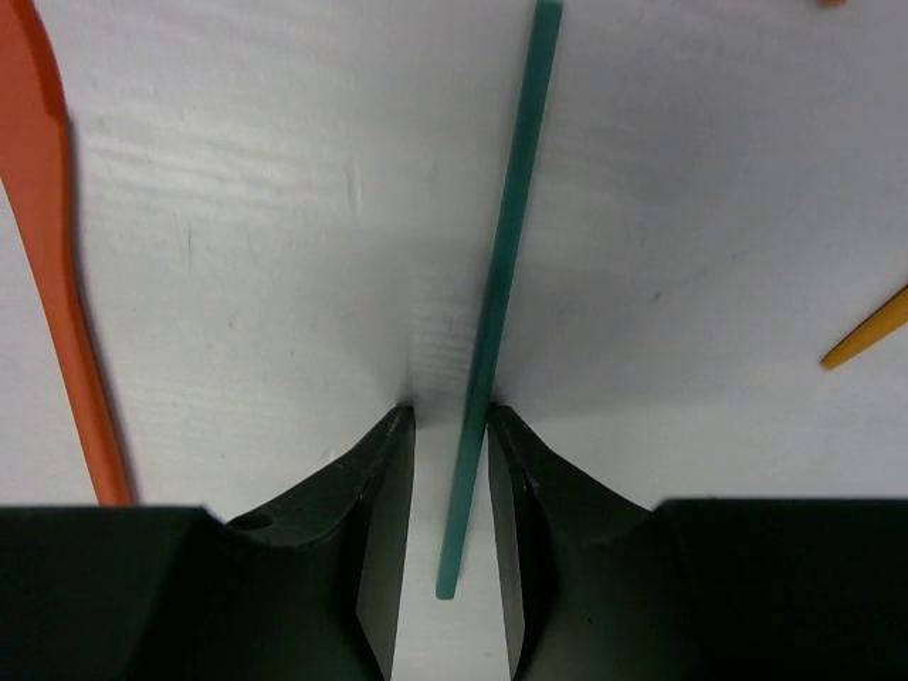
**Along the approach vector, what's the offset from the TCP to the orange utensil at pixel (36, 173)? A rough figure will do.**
roughly 1 centimeter

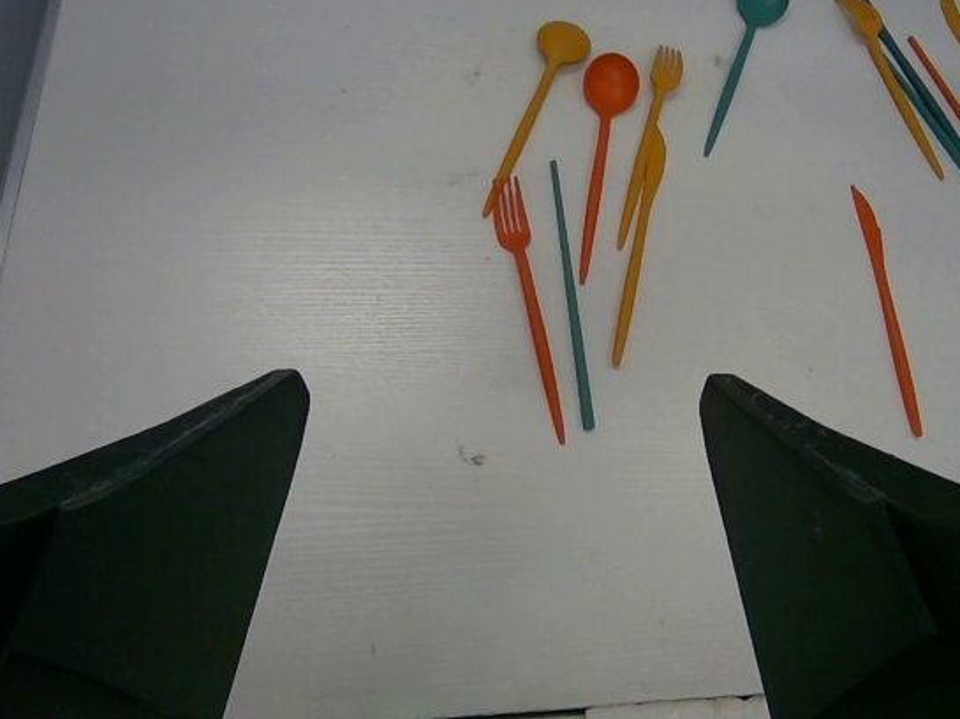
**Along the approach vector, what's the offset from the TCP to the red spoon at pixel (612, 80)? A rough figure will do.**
roughly 36 centimeters

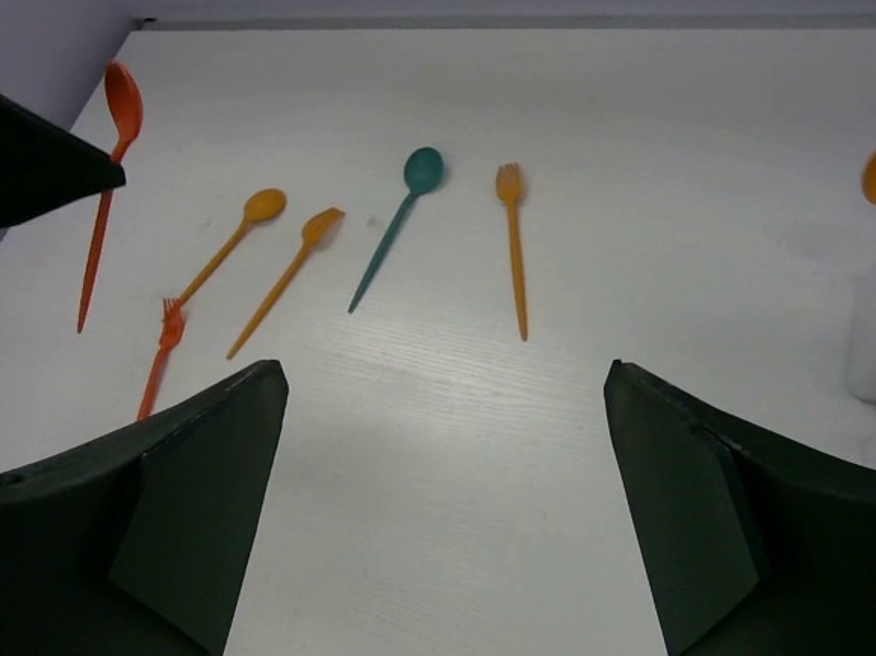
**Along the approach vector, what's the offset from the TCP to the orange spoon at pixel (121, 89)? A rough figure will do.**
roughly 21 centimeters

